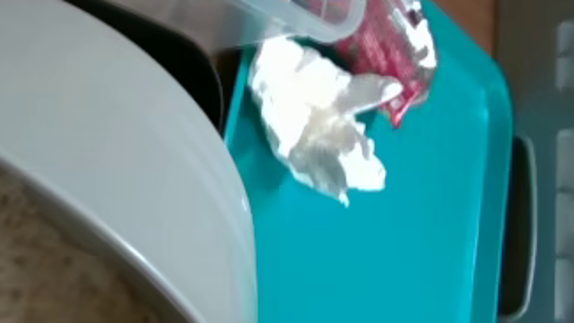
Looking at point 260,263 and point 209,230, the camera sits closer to point 209,230.
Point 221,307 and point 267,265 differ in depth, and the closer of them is point 221,307.
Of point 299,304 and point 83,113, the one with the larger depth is point 299,304.
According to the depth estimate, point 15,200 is 107 millimetres from the camera.
